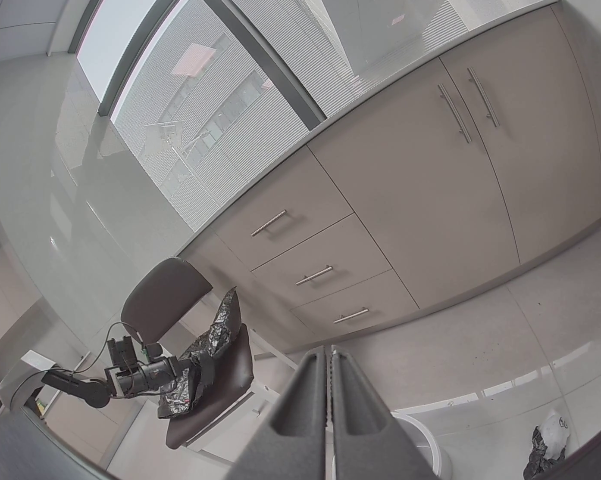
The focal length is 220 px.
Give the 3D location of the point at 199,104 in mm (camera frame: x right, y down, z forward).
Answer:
(-541, -695, 1005)

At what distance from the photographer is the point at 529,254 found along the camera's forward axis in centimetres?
48.0

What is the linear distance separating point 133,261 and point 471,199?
5.299 feet

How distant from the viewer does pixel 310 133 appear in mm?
511

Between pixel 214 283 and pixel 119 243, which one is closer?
pixel 214 283

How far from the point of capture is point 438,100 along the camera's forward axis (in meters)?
0.384

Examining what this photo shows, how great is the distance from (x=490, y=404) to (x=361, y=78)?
1235 mm

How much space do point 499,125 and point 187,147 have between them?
1.413 m

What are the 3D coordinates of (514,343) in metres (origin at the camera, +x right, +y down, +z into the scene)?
(0.630, 0.323, 0.452)

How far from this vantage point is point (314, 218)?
0.630 m

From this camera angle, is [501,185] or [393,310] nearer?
[501,185]

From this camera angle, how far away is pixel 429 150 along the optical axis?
0.447 m

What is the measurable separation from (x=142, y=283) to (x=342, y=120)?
865mm

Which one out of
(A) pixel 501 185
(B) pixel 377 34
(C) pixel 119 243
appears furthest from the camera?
(C) pixel 119 243

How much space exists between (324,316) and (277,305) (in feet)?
0.636

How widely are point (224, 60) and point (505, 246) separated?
1.348m

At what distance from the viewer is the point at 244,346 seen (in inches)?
25.81

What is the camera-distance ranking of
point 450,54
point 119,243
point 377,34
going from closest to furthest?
point 450,54 → point 377,34 → point 119,243

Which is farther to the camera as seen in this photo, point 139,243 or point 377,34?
point 139,243

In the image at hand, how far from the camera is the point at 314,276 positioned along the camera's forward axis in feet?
2.340

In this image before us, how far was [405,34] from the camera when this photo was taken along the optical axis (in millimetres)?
640

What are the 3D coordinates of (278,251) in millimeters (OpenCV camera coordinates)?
(-73, 37, 730)

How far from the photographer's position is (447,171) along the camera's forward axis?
45.7 centimetres
